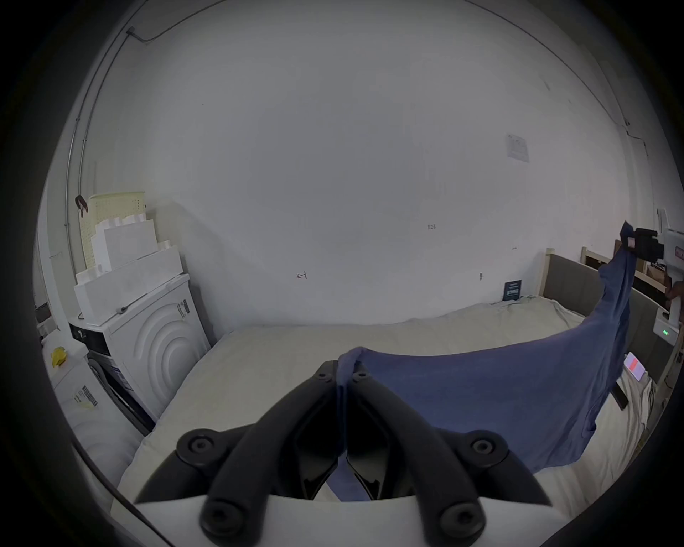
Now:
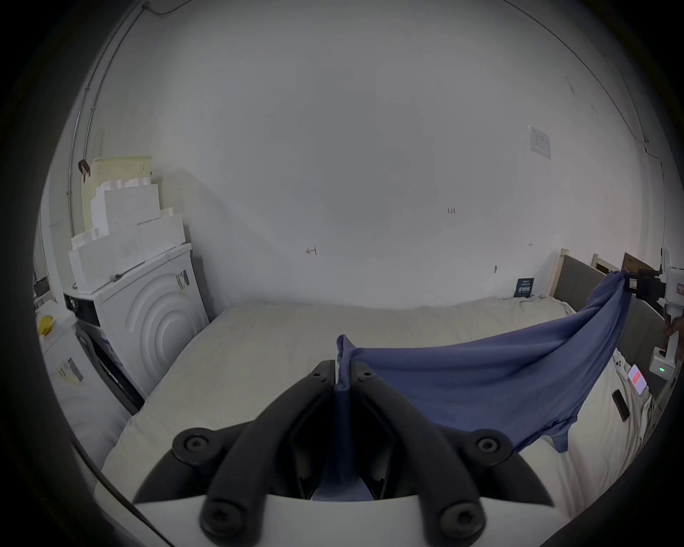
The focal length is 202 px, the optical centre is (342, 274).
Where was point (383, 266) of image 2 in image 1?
[370, 284]
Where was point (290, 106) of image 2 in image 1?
[271, 139]
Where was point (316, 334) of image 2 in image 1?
[311, 353]
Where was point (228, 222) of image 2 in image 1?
[222, 252]
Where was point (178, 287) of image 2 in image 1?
[180, 315]
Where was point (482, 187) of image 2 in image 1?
[461, 199]
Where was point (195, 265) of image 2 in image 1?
[193, 294]
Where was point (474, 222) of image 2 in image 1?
[455, 234]
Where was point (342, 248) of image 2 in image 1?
[330, 271]
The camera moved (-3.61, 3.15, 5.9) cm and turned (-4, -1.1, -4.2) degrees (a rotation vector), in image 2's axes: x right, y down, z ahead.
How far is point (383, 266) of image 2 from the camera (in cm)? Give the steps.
Match in image 1: (370, 284)
Lens distortion: small
With the camera's turn undone = (370, 284) rotated by (4, 1.1, 4.2) degrees = (374, 272)
Disparity in x = 374 - 383 = -9 px, too small to triangulate
Depth by eye ≈ 91.0 cm
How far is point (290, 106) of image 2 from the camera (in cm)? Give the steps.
Match in image 1: (271, 139)
Lens distortion: too large to triangulate
Depth by eye ≈ 65.0 cm
